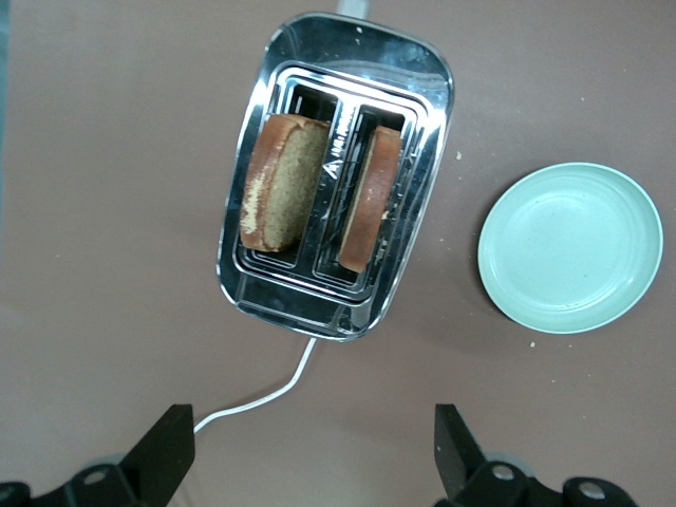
The spot at (499, 421) lies at roughly 54.2 cm from the camera.
Of the spot at (428, 404) and the spot at (285, 126), nearest the camera position is the spot at (285, 126).
Of the spot at (486, 51) and the spot at (70, 435), the camera is farther from the spot at (70, 435).
